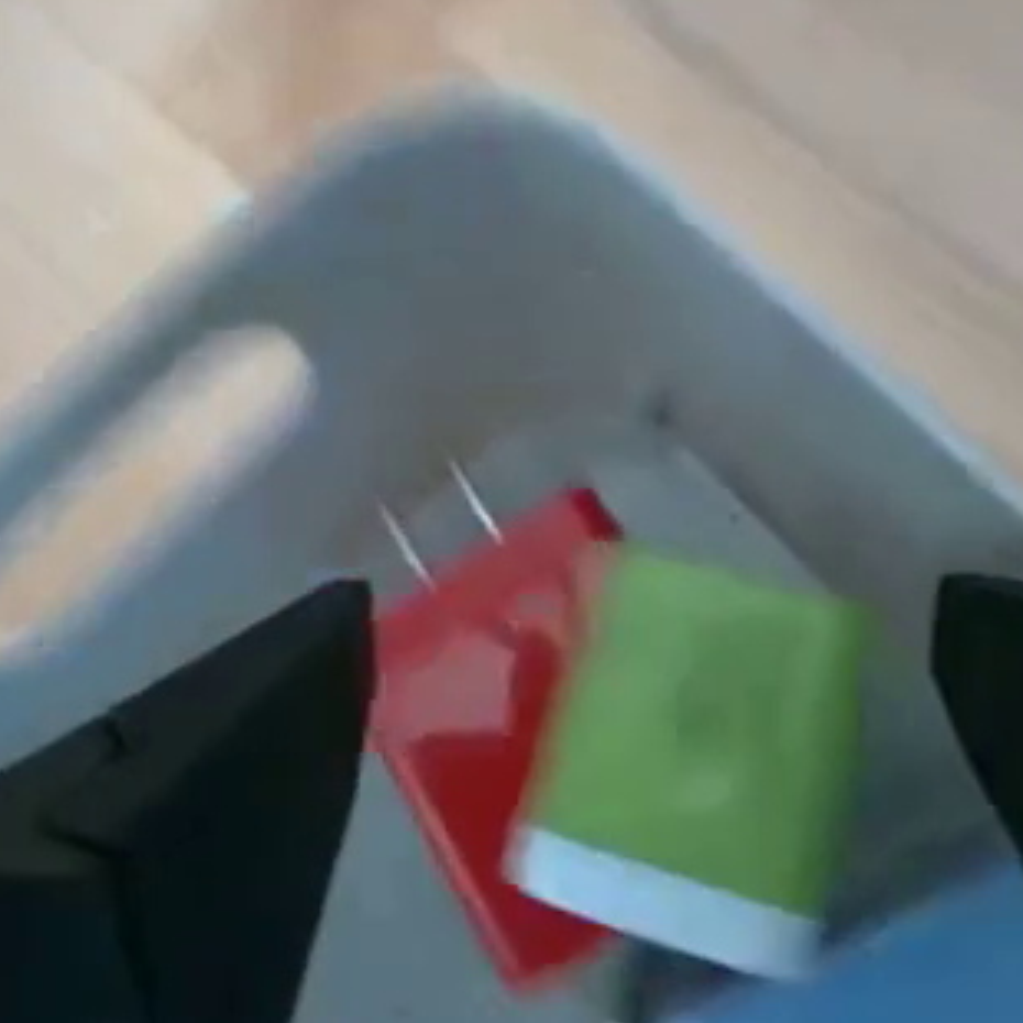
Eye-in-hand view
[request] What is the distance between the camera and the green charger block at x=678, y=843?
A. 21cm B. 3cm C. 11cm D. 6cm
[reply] C.
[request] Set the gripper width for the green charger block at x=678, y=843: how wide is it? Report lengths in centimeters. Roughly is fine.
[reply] 3cm.
